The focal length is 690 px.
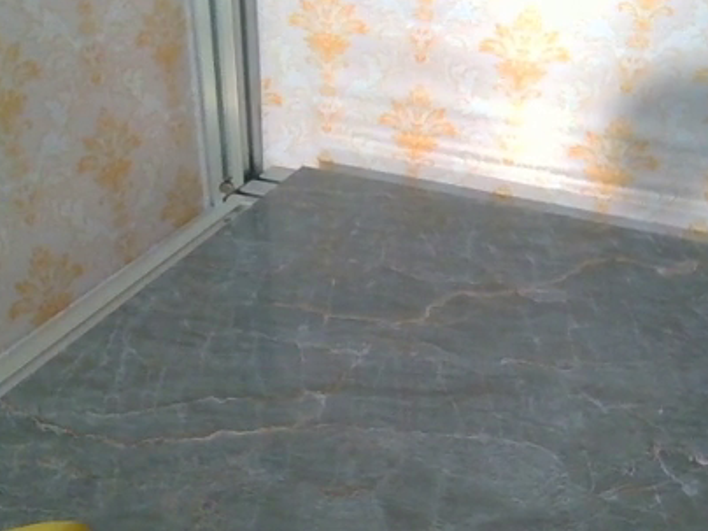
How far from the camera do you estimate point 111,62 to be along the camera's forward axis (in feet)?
1.442

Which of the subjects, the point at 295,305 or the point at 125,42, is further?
the point at 125,42

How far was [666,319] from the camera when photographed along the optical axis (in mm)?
355

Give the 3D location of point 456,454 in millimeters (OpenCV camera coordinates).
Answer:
(41, 76, 269)

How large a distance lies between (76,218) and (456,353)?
25.3 cm

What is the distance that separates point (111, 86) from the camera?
444 millimetres

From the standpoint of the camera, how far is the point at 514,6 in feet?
1.485

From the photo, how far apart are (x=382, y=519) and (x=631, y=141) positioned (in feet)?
1.089

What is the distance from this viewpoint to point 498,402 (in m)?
0.296

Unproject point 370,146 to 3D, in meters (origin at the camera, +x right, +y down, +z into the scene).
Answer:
(0.014, -0.091, 0.534)

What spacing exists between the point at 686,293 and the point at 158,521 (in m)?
0.302

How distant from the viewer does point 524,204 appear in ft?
1.593

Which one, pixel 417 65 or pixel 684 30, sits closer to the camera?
pixel 684 30

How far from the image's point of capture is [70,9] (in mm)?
401

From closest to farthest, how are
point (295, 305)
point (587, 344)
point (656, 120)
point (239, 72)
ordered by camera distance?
point (587, 344)
point (295, 305)
point (656, 120)
point (239, 72)

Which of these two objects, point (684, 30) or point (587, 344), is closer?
point (587, 344)

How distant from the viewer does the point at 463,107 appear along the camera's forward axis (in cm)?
49.4

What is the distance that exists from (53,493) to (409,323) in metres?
0.175

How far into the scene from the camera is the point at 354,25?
500 millimetres

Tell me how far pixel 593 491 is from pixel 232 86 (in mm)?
394

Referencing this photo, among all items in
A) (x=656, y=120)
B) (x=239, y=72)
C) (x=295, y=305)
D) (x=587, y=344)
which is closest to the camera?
(x=587, y=344)

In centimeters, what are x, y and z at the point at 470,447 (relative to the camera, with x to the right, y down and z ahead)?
(4.7, 7.4, 27.2)

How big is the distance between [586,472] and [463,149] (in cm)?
29.9
